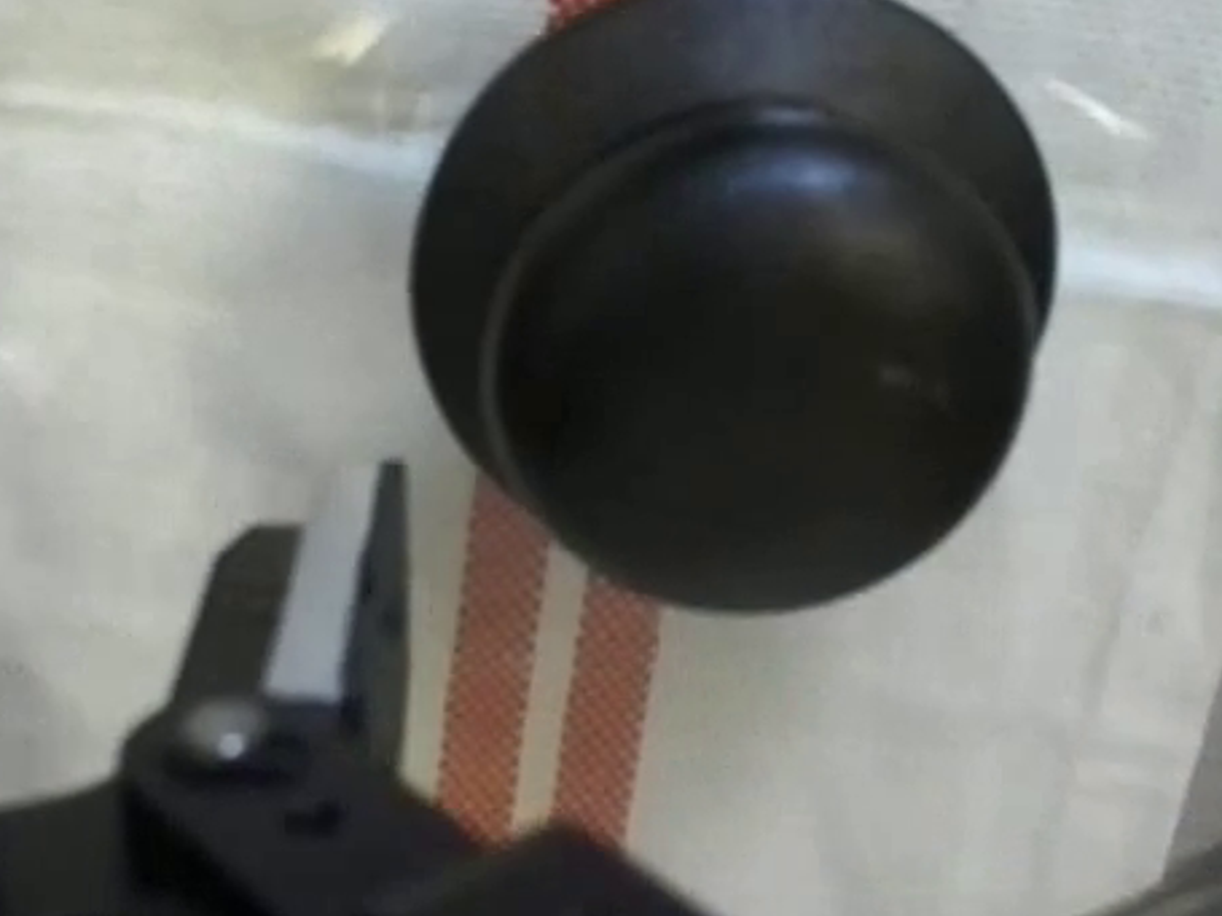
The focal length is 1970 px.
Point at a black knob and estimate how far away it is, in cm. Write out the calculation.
Position in the image: (734, 216)
Opposite edges: (422, 208), (1029, 360)
Size in pixels = sqrt((1029 - 422)**2 + (360 - 208)**2) = 626 px
Physical size ~ 5.5 cm
Distance = focal length * physical size / size in pixels = 1970 * 5.5 / 626 = 17.3 cm
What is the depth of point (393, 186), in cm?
21.1
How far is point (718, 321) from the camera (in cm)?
16.0
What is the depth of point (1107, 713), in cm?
23.9
